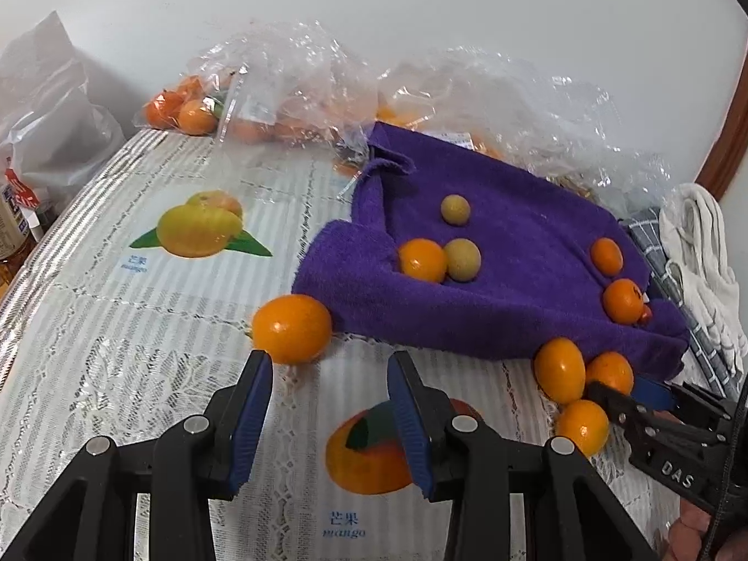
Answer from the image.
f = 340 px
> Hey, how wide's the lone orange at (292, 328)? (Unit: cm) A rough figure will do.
4 cm.
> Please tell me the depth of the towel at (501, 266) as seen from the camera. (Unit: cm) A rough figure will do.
23 cm.
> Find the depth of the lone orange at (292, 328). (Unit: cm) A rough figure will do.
14 cm.
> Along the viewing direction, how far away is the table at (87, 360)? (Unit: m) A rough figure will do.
0.13 m.
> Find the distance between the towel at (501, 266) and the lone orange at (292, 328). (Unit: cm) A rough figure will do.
18 cm.
